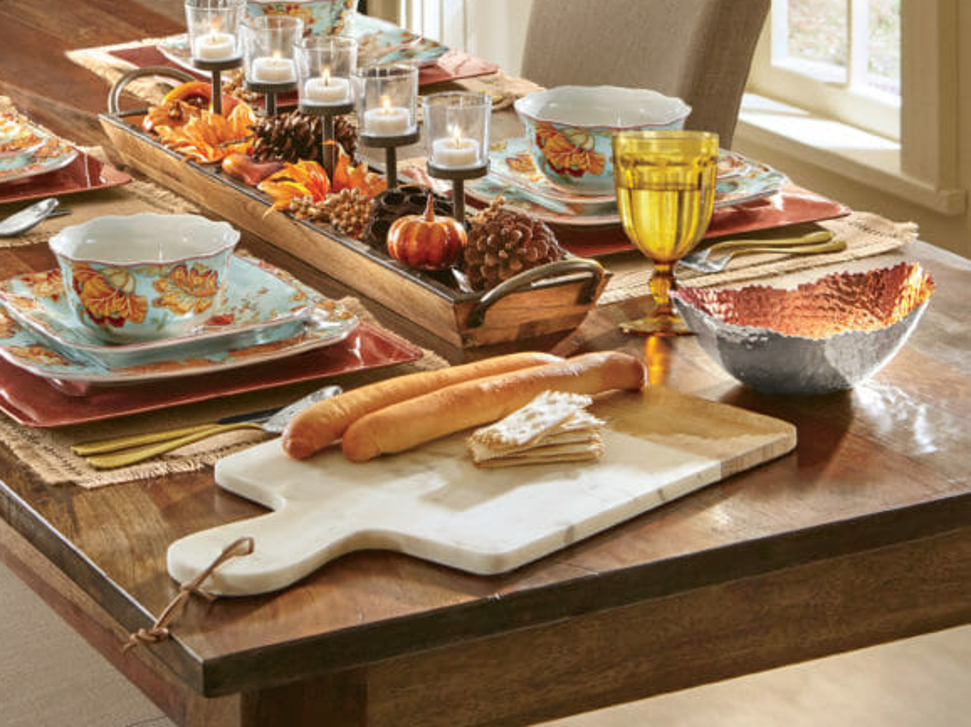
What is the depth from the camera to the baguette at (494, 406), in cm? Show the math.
Edges: (342, 441), (640, 362)
Real size parallel to the image plane ≈ 24.7 cm
Size in the image = sqrt((640 - 342)^2 + (441 - 362)^2) = 308 px
Focal length ≈ 4060 px
Distance = focal length * real size / size in the image = 4060 * 24.7 / 308 = 325.6 cm
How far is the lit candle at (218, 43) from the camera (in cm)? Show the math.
Edges: (190, 46), (238, 44)
Real size parallel to the image plane ≈ 4.8 cm
Size in the image = sqrt((238 - 190)^2 + (46 - 44)^2) = 48 px
Distance = focal length * real size / size in the image = 4060 * 4.8 / 48 = 406.0 cm
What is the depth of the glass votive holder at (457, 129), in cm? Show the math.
Edges: (451, 92), (451, 177)
Real size parallel to the image plane ≈ 7.6 cm
Size in the image = 177 - 92 = 85 px
Distance = focal length * real size / size in the image = 4060 * 7.6 / 85 = 363.0 cm
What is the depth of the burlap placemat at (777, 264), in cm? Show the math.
Edges: (601, 294), (918, 225)
Real size parallel to the image plane ≈ 29.2 cm
Size in the image = sqrt((918 - 601)^2 + (294 - 225)^2) = 324 px
Distance = focal length * real size / size in the image = 4060 * 29.2 / 324 = 365.9 cm
